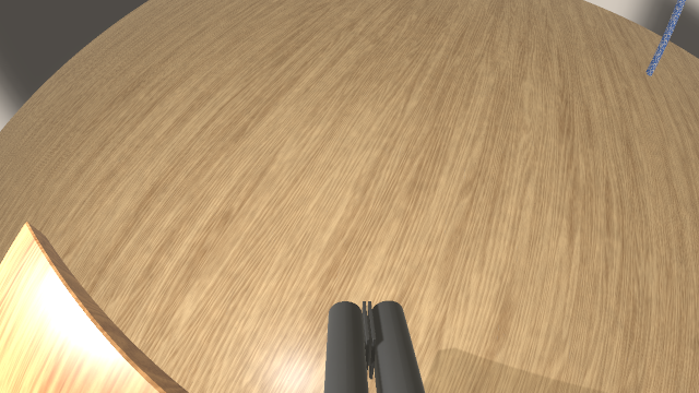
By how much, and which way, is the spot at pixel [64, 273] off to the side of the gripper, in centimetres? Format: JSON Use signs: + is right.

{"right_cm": -21.5}

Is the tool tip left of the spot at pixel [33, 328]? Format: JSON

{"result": false}

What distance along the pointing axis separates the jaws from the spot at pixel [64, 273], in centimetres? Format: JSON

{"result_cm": 5.1}

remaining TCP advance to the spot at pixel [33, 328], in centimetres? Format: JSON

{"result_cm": 0.6}

